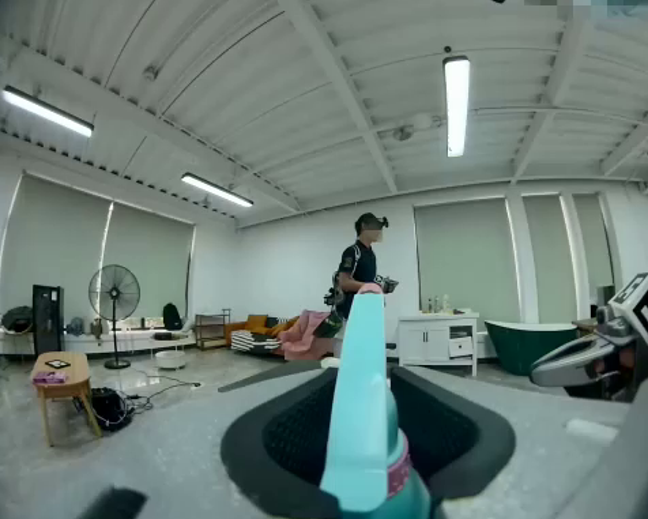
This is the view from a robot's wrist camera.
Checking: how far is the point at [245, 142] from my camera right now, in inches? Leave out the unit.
95.1
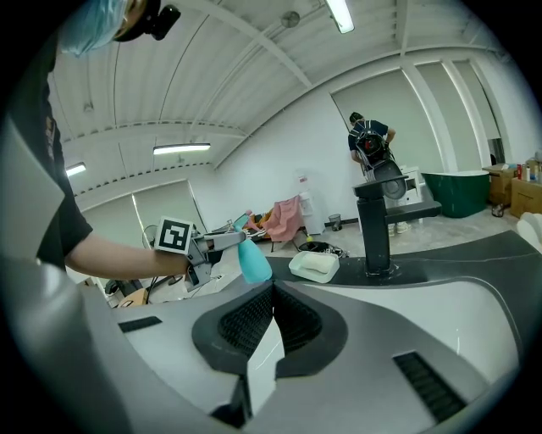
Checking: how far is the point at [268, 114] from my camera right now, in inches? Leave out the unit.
93.2
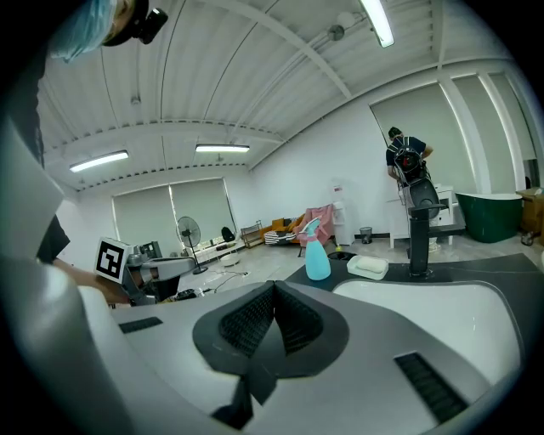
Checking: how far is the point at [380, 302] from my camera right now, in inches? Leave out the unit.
9.2
